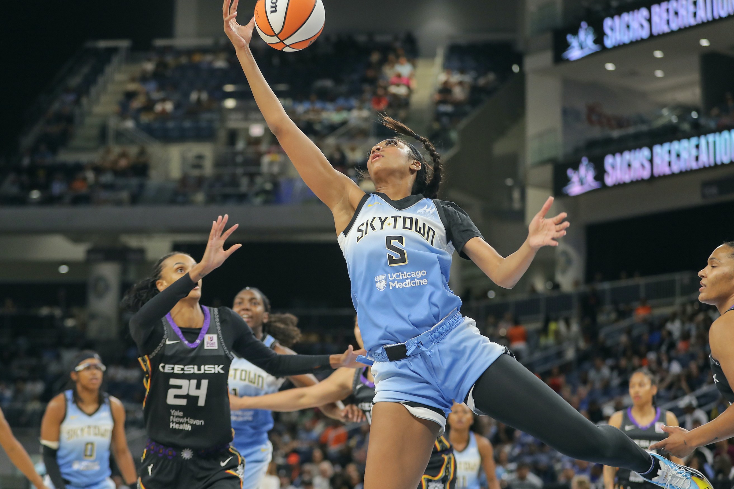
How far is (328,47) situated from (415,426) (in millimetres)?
30501

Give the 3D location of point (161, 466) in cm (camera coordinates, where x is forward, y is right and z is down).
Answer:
(552, -127, 137)

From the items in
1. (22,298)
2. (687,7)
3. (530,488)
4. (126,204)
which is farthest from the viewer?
(22,298)

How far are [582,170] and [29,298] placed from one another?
68.8 feet

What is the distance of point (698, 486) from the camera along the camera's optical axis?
4.45m

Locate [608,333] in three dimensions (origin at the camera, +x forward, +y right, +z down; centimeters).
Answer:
(2098, 567, 210)

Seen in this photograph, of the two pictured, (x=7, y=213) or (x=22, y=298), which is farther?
(x=22, y=298)

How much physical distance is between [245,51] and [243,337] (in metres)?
2.08

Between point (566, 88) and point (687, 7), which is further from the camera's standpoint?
point (566, 88)

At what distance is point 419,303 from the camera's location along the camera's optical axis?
4.16 meters

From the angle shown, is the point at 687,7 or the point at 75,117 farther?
the point at 75,117

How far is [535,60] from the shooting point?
27257 millimetres

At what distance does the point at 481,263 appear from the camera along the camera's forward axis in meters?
4.28

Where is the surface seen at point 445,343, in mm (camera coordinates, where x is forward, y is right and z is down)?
(4132, 361, 459)

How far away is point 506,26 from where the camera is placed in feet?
113

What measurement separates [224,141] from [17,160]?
670cm

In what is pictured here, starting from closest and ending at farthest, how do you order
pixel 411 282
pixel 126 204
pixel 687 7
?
pixel 411 282 < pixel 687 7 < pixel 126 204

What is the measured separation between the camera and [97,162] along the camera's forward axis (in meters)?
27.6

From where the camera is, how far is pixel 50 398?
2514 centimetres

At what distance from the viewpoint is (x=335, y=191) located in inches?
181

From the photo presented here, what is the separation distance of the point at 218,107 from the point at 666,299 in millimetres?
15633

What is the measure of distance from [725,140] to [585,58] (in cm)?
558

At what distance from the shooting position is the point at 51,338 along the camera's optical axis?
2727 cm
